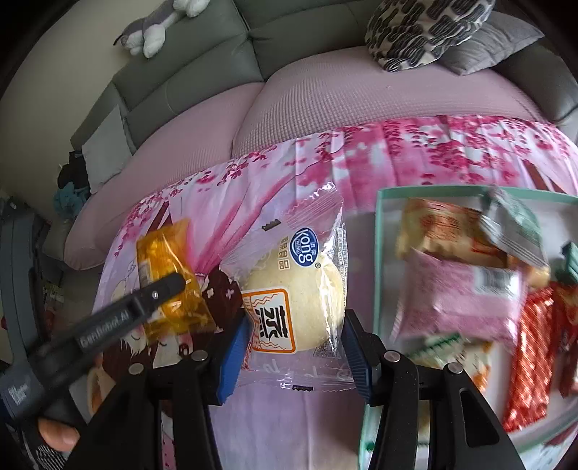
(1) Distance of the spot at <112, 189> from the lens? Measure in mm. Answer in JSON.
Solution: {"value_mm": 663}
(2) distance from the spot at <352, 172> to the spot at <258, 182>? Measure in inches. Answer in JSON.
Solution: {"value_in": 4.8}
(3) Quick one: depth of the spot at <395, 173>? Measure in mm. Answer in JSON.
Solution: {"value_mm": 212}
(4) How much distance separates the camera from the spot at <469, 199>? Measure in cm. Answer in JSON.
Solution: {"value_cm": 15.3}
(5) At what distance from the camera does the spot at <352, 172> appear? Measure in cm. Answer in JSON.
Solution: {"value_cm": 23.4}
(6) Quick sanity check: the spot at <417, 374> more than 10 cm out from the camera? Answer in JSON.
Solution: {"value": false}
